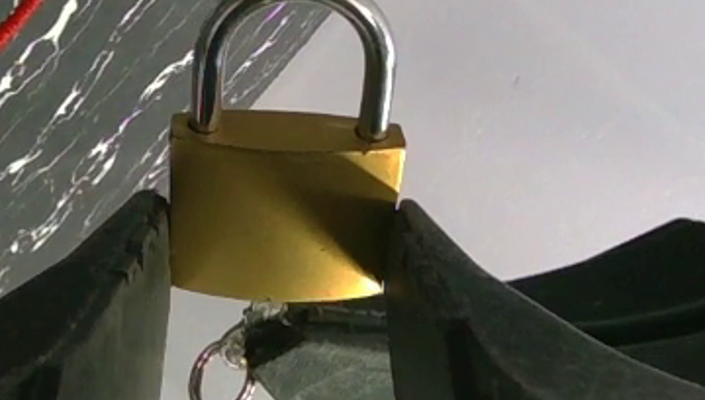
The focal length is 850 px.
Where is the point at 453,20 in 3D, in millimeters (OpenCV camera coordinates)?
(88, -159, 744)

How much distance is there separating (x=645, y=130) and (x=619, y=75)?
51 millimetres

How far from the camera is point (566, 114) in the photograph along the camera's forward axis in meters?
0.741

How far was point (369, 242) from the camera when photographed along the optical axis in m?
0.140

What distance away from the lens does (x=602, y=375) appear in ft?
0.250

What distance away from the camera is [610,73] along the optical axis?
734 millimetres

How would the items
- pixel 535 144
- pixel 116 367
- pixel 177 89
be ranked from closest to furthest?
1. pixel 116 367
2. pixel 177 89
3. pixel 535 144

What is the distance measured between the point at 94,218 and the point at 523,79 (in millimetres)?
383

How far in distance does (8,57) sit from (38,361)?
26.4cm

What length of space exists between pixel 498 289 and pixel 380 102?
40 mm

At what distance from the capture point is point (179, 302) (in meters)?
0.798

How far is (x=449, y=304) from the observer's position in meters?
0.096

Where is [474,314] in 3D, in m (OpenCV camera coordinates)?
(0.013, 0.012, 0.094)

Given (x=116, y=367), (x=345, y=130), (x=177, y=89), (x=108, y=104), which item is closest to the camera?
(x=116, y=367)

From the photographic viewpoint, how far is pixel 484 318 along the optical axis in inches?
3.62

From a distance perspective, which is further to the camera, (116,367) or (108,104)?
(108,104)

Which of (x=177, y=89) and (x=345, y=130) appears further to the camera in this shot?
(x=177, y=89)

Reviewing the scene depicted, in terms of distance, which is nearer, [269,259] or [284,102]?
[269,259]

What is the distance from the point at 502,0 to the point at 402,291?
25.92 inches

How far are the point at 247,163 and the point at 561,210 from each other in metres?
0.647

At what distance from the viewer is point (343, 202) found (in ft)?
0.447

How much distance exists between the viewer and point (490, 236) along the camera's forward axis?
757 millimetres

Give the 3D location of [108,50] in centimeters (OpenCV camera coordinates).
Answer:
(-11.4, -7.0, 38.3)
